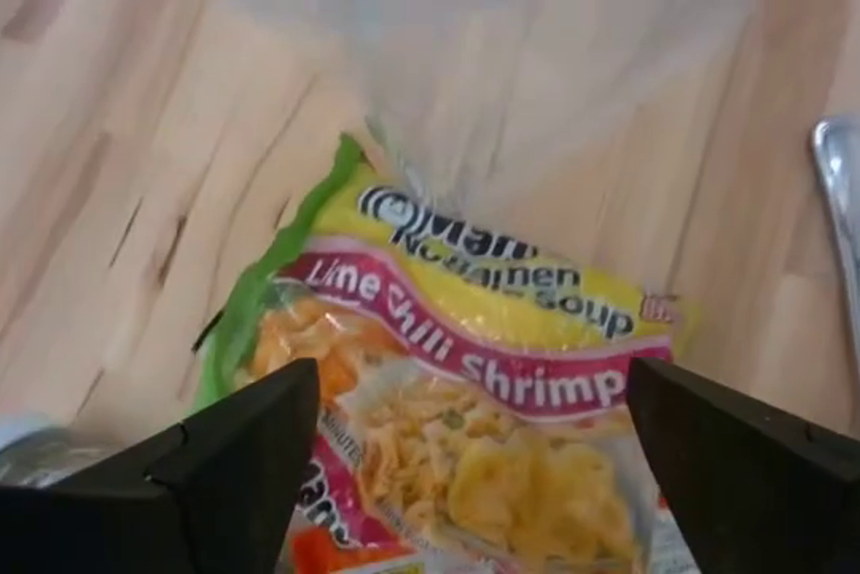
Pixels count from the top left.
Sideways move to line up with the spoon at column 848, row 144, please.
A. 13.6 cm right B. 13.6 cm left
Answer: A. 13.6 cm right
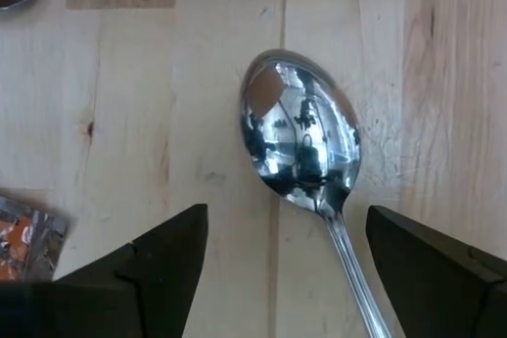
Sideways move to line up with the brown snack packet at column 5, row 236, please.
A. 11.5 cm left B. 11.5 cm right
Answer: A. 11.5 cm left
